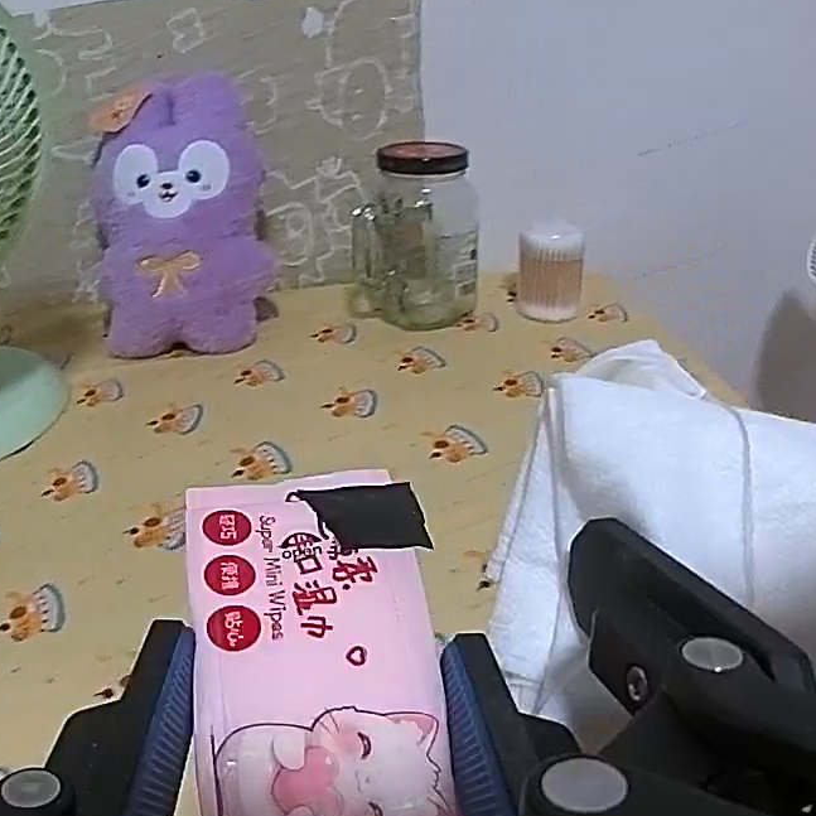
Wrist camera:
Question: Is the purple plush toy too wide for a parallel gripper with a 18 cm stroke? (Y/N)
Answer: N

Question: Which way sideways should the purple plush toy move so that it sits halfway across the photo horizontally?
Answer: Right

